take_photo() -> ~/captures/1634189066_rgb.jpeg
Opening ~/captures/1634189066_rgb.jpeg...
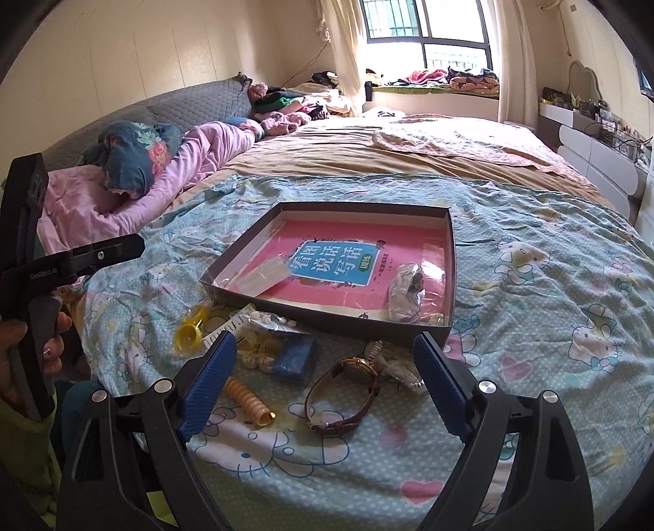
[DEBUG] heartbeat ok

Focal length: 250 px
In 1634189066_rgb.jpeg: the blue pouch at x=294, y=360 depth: 21.3 centimetres.
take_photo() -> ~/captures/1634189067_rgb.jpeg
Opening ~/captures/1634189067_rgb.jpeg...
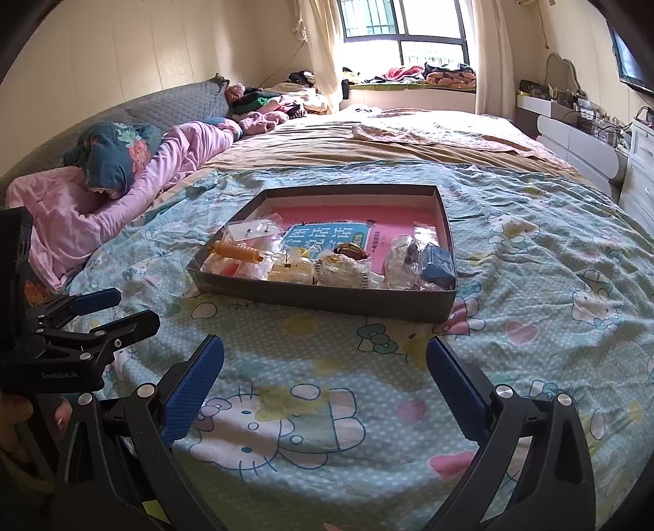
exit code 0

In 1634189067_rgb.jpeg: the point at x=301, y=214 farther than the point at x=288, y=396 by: 23.4 centimetres.
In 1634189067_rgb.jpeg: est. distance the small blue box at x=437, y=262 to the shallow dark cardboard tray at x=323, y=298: 10.9 centimetres.
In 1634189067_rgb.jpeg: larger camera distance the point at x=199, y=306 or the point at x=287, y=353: The point at x=199, y=306.
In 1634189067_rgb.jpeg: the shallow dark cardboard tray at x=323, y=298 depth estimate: 23.0 centimetres.
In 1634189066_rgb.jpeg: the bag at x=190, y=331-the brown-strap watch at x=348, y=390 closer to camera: The brown-strap watch.
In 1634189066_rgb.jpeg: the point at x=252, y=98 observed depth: 183.4 centimetres.
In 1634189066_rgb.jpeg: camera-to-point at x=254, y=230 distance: 40.2 centimetres.
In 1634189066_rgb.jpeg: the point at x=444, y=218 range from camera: 35.0 centimetres.
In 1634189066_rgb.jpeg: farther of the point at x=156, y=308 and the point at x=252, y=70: The point at x=252, y=70.
